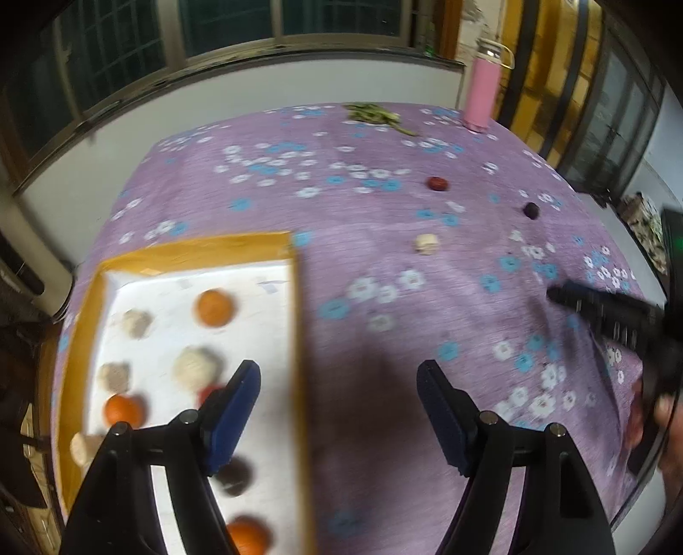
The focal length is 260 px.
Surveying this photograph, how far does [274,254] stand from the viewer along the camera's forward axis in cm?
22.3

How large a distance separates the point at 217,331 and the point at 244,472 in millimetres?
114

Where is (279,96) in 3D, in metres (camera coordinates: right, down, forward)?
(-0.254, -0.866, 0.892)

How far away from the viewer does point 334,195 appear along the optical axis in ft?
0.961

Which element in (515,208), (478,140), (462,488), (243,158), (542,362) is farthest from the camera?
(478,140)

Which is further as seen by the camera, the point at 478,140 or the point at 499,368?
the point at 478,140

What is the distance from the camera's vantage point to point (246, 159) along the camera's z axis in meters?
0.349

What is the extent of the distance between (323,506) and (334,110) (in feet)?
2.031

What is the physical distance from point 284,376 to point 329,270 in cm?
10.2

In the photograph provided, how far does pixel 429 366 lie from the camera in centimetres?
10.1

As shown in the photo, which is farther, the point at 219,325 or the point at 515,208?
the point at 515,208

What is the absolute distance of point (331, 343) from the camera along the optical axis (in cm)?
19.7

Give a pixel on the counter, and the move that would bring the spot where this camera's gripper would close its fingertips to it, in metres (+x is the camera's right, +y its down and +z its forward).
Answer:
[384, 205], offset (0.054, -0.135, 0.152)

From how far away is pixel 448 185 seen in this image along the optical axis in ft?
0.981

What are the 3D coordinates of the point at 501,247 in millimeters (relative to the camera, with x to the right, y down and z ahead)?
(187, -52, 253)

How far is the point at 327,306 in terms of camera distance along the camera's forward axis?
0.214m

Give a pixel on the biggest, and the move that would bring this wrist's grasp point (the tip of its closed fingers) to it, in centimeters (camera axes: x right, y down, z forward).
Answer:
[197, 367], offset (-9.6, 1.6, 2.7)

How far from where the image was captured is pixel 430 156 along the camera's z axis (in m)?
0.357

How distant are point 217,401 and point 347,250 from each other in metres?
0.192
